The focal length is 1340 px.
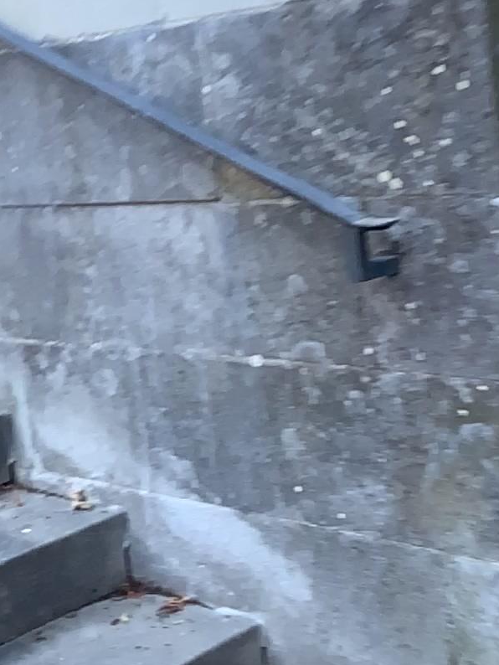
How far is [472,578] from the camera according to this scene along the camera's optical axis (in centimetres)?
210

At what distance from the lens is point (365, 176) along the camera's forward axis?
210cm

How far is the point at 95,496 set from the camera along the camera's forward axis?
8.75ft

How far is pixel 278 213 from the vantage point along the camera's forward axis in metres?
2.23

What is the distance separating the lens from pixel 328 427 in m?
2.24

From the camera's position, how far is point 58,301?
2.65m

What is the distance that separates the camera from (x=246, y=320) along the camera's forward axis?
7.60 ft

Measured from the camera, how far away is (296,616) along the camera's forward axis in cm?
235

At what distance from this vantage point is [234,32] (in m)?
2.22

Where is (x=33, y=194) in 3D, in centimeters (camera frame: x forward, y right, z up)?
(264, -43, 27)
